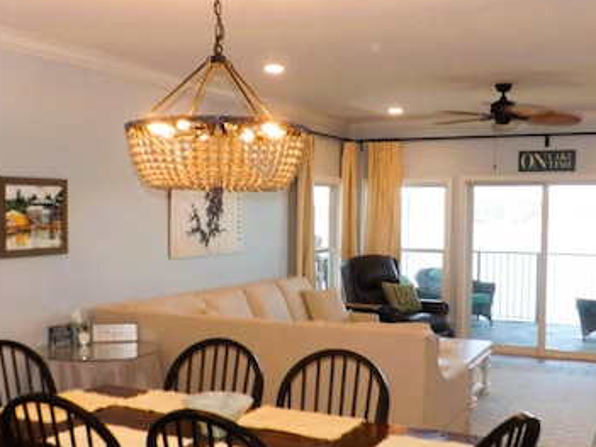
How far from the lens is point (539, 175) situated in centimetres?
825

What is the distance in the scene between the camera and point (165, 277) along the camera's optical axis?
5.85 meters

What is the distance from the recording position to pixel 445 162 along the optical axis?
28.5 ft

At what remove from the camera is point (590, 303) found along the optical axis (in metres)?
8.21

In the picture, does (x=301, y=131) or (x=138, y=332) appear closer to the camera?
(x=301, y=131)

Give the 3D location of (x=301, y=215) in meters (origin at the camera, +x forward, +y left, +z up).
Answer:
(7.69, -0.03, 0.08)

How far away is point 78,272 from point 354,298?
3626 millimetres

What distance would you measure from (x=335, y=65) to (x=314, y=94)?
1.33m

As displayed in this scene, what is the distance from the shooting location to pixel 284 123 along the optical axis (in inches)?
114

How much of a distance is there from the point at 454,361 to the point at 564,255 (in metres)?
3.48

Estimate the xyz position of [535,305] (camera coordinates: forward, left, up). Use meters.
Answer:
(8.59, -2.58, -0.89)

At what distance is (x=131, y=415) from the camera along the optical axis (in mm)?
3098

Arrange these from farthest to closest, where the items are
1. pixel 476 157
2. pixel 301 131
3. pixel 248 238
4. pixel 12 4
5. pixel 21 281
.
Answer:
1. pixel 476 157
2. pixel 248 238
3. pixel 21 281
4. pixel 12 4
5. pixel 301 131

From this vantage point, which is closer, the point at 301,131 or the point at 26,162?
the point at 301,131

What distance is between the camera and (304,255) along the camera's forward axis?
7730 millimetres

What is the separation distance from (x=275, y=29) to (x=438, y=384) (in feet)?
7.02

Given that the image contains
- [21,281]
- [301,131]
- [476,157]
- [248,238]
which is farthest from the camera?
[476,157]

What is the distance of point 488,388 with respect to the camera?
21.6ft

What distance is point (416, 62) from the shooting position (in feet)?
17.2

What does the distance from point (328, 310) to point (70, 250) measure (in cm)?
272

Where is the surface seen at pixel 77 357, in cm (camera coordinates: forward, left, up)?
(436, 123, -75)

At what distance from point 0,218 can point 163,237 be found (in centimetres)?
160
